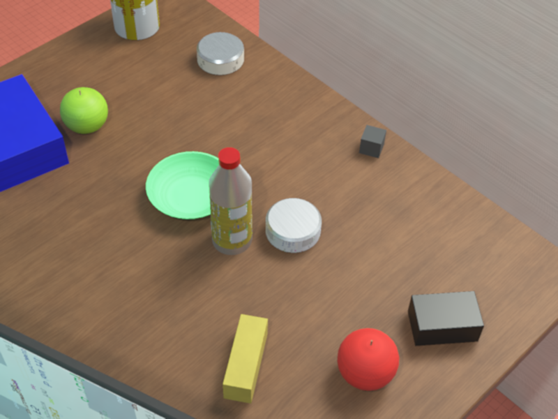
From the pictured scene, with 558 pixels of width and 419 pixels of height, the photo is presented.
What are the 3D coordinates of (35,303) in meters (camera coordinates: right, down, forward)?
(-0.351, 0.136, 1.247)

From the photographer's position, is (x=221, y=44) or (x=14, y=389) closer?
(x=14, y=389)

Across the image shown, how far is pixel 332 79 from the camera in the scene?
77.51 inches

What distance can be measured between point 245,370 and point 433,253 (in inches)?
14.25

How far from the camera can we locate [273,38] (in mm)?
2054

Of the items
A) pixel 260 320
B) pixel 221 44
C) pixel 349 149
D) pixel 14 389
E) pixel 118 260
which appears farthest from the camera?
pixel 221 44

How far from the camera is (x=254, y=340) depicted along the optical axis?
1.170 m

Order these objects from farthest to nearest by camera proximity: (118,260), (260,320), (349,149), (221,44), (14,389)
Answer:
1. (221,44)
2. (349,149)
3. (118,260)
4. (260,320)
5. (14,389)

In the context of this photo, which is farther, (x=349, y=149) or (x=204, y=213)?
(x=349, y=149)

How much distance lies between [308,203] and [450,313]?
0.912 ft

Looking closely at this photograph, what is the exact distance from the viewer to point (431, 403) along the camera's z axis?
1161 millimetres

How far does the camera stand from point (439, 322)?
1.189 metres

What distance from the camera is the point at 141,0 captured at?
5.063 feet

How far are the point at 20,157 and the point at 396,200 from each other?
59.7 cm

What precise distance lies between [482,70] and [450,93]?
11.0 centimetres

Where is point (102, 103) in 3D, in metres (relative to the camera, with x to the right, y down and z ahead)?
(-0.293, -0.176, 1.429)

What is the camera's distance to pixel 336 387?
117.2 centimetres

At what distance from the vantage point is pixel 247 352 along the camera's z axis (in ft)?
3.799

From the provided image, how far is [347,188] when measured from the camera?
1396 millimetres

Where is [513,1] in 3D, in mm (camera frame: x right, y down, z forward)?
(396, -351, 1462)

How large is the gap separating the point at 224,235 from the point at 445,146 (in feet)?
2.299

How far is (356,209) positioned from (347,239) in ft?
0.203

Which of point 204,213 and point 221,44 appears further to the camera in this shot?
point 221,44
